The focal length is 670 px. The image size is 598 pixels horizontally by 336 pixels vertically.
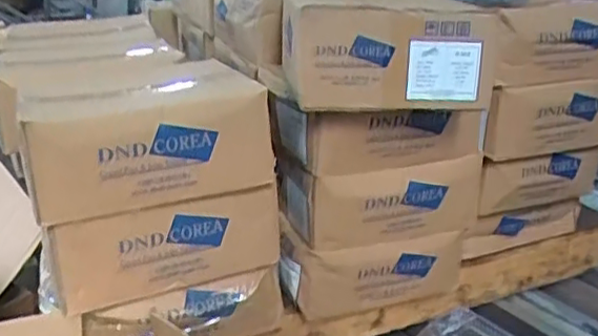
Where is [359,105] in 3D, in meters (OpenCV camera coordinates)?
(0.082, -0.084, 0.907)

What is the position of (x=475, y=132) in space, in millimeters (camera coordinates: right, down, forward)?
(278, -55, 1052)

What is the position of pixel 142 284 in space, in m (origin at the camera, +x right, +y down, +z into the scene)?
(-0.208, 0.154, 0.910)

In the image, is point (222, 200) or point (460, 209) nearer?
point (222, 200)

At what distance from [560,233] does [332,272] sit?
1.975ft

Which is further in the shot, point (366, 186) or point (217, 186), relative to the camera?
point (366, 186)

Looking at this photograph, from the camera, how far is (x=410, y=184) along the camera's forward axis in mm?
1054

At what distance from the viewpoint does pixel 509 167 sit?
3.906 ft

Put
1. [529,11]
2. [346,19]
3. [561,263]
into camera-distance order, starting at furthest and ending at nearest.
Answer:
[561,263] > [529,11] > [346,19]

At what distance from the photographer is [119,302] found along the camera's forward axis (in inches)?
35.75

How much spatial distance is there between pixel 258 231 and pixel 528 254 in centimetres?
66.0

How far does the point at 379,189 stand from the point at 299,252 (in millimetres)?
163

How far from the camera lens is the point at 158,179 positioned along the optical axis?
85.4cm

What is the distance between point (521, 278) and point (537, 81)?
0.440 meters

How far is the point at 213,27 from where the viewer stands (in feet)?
4.402

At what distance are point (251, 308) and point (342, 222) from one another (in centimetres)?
18.6

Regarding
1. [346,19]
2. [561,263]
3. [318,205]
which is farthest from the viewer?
[561,263]

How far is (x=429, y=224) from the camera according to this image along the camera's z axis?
3.631 feet

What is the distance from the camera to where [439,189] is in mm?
1075

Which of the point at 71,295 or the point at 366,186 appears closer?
the point at 71,295

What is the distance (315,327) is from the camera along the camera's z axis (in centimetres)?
111.8

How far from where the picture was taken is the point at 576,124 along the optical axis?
1201 millimetres

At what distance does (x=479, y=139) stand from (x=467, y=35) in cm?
22.1
